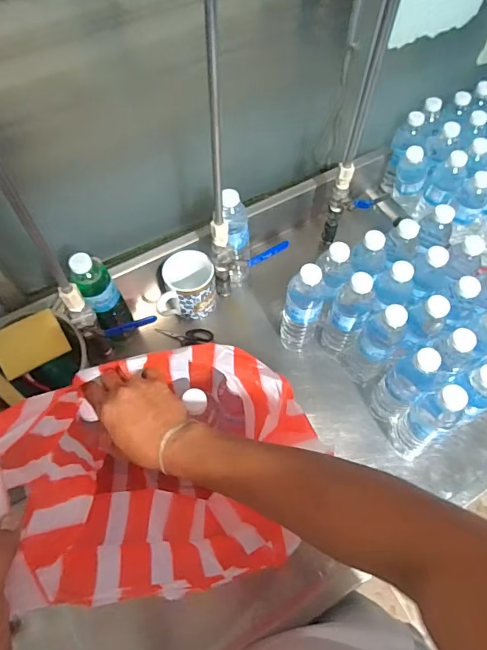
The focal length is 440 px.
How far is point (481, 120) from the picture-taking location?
86.1cm

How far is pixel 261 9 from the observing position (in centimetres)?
83.5

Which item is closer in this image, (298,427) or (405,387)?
(298,427)

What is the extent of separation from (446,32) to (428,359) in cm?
61.6

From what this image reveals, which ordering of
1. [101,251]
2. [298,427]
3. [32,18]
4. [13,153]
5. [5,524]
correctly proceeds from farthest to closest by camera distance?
[101,251]
[13,153]
[32,18]
[298,427]
[5,524]

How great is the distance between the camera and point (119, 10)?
2.339 feet

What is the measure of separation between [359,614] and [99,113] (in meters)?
0.899

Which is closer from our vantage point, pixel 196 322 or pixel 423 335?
pixel 423 335

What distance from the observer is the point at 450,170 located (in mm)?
830

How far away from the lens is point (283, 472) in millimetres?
386

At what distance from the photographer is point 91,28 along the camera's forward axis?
0.713 metres

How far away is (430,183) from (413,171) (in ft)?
0.134

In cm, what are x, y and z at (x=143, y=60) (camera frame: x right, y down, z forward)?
(-17.4, -46.0, 77.1)

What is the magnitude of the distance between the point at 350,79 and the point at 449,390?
0.571 m

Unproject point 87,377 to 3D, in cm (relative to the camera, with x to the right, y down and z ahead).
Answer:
(-17.9, 6.0, 50.7)

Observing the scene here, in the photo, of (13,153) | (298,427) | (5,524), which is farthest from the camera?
(13,153)

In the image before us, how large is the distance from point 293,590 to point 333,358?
372 millimetres

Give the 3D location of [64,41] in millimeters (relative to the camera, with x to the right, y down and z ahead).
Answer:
(-285, -451, 704)

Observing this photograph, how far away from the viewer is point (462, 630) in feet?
0.912

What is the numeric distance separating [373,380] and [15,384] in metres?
0.577

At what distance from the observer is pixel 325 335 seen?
0.796 m

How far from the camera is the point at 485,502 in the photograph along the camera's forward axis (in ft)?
4.896
